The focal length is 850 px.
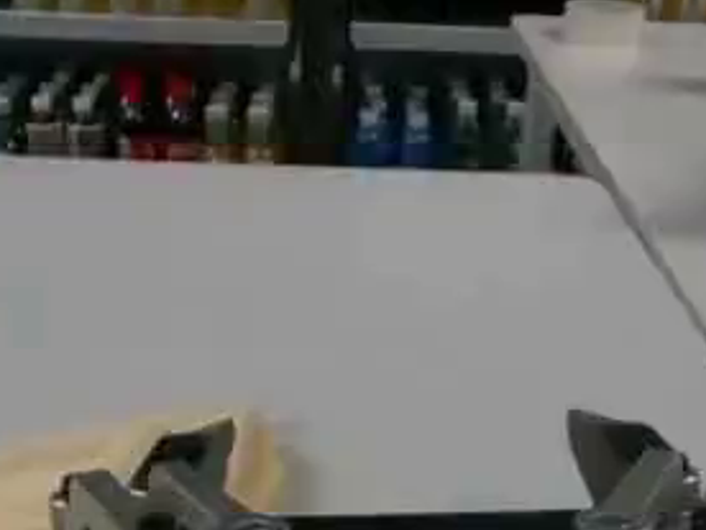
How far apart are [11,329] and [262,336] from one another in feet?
0.43

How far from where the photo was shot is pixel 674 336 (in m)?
0.47

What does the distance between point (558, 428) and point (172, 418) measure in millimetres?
176

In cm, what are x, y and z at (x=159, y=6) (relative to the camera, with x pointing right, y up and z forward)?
(-30.3, 40.7, 134.5)

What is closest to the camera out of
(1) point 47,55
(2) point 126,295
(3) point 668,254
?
(2) point 126,295

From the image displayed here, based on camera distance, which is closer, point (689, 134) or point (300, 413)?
point (300, 413)

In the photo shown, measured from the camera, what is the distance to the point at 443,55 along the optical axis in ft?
5.08

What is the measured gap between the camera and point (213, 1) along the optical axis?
1.35 m

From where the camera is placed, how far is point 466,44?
134.1cm

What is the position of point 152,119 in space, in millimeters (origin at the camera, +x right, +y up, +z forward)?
(-332, 241, 1418)

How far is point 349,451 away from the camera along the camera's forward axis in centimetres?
37.5

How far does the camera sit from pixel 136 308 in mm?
472

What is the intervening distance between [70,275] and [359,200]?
208mm

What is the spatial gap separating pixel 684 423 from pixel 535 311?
11.3 centimetres

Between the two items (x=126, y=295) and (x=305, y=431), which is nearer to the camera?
(x=305, y=431)

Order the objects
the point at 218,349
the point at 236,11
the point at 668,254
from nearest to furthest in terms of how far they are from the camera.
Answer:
the point at 218,349 → the point at 668,254 → the point at 236,11

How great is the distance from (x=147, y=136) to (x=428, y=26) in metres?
0.50

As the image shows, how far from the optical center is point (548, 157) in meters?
1.23

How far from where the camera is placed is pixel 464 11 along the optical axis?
4.452 feet

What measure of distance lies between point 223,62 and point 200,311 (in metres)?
1.15

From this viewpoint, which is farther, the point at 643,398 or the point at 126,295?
the point at 126,295

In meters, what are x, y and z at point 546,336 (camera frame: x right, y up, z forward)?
(0.107, -0.039, 0.463)

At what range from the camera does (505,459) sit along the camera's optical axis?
37.5 cm
